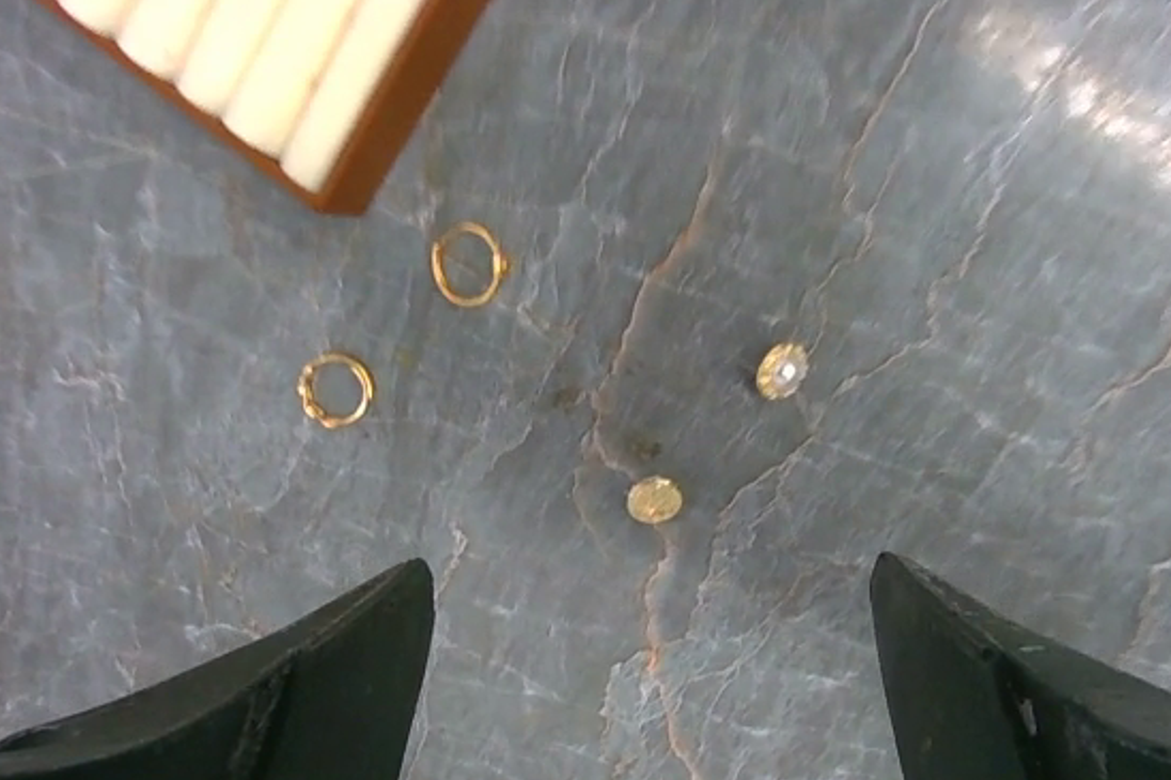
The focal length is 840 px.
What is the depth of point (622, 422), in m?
0.231
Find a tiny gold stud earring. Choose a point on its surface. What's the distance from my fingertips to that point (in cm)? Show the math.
Where the fingertips would meet: at (651, 574), depth: about 14.9 cm
Tiny gold stud earring: at (783, 370), depth: about 21.1 cm
Forward = object depth - fingertip depth = 21.1 - 14.9 = 6.2 cm
Right of the fingertips: about 3.2 cm
Down from the fingertips: about -4.3 cm
Total distance = sqrt(forward^2 + right^2 + down^2) = sqrt(6.2^2 + 3.2^2 + (-4.3)^2) = 8.2 cm
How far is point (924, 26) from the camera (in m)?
0.195
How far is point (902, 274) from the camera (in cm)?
21.1
